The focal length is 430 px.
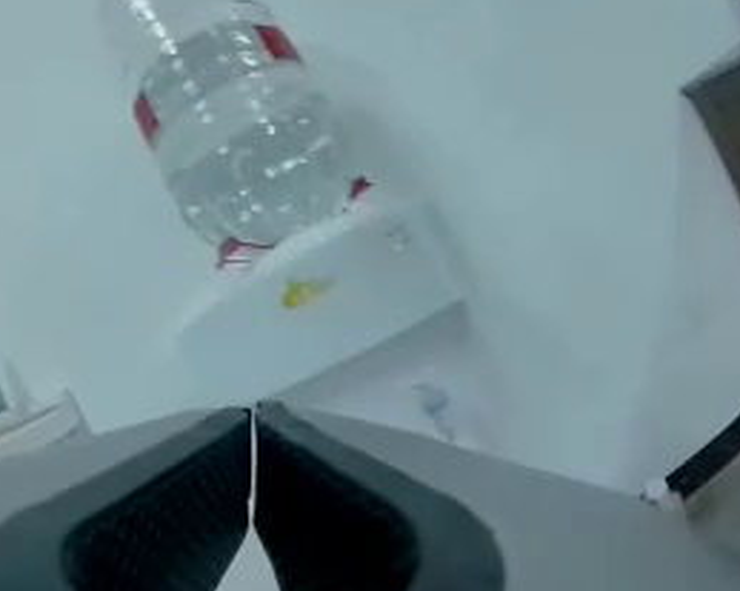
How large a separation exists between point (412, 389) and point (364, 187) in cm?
25.7

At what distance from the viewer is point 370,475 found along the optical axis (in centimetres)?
8.5

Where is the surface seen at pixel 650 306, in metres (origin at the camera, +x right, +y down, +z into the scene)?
(0.528, 0.041, 0.804)

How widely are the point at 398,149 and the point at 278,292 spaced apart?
0.432 m

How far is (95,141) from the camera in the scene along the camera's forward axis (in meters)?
0.688

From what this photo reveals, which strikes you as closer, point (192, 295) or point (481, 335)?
point (481, 335)

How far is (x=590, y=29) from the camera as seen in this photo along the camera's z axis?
0.742 m

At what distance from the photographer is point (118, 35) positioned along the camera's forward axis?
1.405ft

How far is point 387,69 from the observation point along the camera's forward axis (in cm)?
71.8

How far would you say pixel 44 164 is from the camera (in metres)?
0.684

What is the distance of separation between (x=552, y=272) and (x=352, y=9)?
60.3cm

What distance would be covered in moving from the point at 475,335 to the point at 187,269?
52.4cm

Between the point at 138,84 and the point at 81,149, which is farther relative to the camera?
the point at 81,149

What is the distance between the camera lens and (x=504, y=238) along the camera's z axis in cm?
76.7

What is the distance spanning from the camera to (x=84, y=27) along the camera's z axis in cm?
65.2

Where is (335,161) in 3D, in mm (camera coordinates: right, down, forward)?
(-37, -159, 501)

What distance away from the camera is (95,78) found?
2.199 ft

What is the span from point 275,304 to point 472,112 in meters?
0.540

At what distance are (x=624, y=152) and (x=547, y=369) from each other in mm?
419

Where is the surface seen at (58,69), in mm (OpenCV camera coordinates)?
(-641, -455, 659)

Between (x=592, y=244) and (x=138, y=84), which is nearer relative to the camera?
(x=138, y=84)
